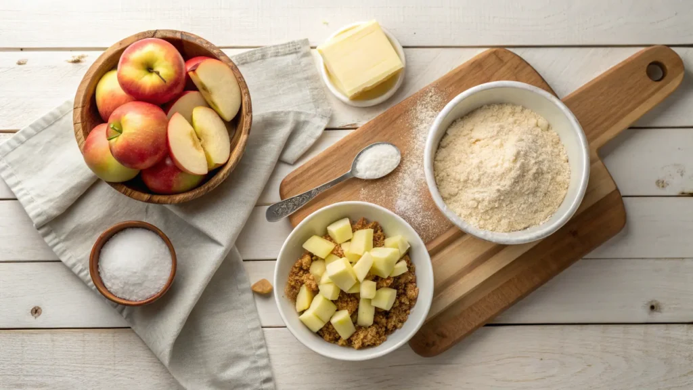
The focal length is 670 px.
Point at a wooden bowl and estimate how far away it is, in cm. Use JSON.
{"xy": [188, 51], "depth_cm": 74.4}
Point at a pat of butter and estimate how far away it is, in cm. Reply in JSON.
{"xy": [360, 58], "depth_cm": 77.1}
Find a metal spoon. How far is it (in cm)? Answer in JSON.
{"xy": [312, 193], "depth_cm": 76.9}
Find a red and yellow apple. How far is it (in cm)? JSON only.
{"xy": [151, 71], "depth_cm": 69.5}
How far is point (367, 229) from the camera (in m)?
0.733
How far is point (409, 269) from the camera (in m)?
0.748
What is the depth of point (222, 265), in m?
0.796
